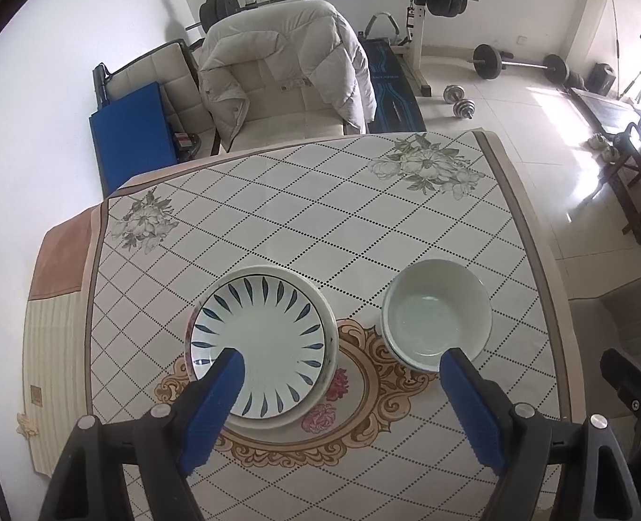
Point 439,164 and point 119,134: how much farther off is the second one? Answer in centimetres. 35.7cm
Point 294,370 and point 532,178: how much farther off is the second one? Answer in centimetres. 88.3cm
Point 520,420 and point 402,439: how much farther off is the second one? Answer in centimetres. 24.1cm
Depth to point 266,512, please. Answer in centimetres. 28.0cm
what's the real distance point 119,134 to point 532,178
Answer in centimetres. 192.4cm
